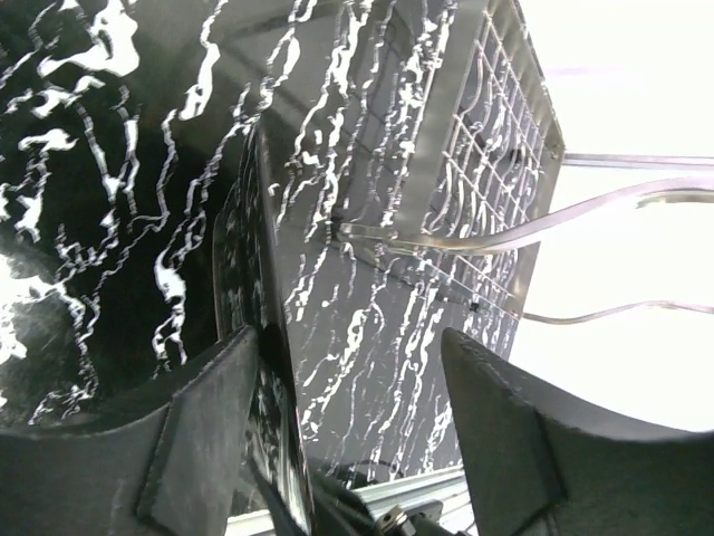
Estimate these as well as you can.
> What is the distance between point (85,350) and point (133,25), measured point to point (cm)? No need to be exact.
18 centimetres
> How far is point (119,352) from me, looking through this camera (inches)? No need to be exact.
10 inches
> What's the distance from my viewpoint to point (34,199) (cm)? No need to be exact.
22 centimetres
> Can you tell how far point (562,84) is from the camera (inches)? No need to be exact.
30 inches
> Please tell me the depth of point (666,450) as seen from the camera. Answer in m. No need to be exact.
0.05 metres
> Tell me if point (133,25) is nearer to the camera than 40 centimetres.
Yes
